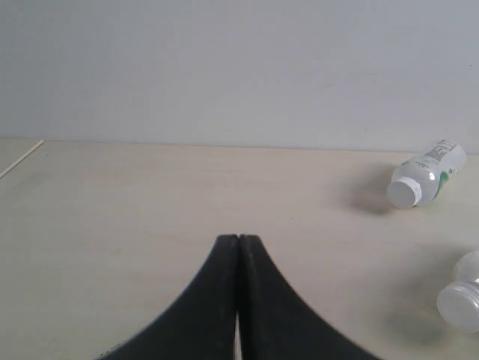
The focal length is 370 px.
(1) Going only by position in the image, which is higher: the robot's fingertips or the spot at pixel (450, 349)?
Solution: the robot's fingertips
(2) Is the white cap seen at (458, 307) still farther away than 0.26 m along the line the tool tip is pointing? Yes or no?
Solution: no
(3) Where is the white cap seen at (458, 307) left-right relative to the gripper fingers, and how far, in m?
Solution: right 0.191 m
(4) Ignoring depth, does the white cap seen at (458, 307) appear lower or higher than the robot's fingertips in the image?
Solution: lower
